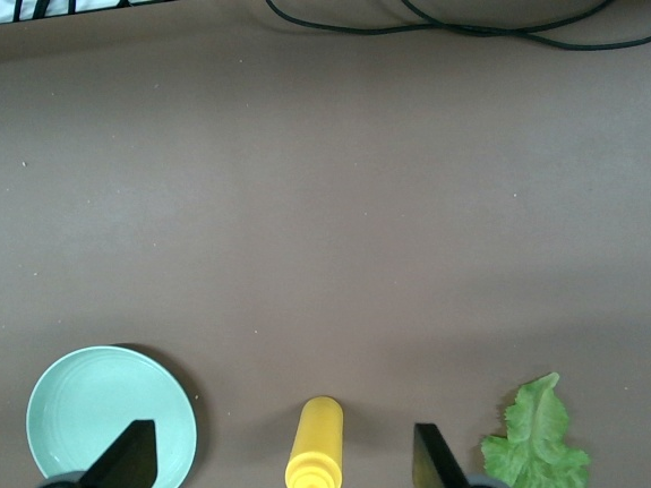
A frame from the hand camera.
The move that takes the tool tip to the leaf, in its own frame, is 25.0 cm to the right, 17.9 cm down and 29.2 cm forward.
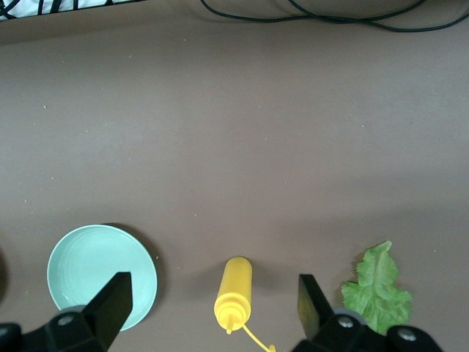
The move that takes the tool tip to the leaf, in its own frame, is 26.4 cm to the right, 19.2 cm down and 29.2 cm forward.
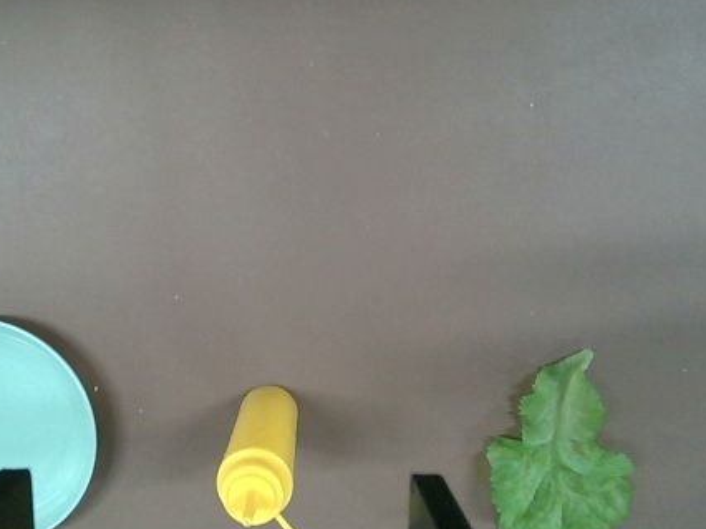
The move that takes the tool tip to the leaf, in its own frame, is 25.0 cm to the right, 16.9 cm down and 33.2 cm forward.
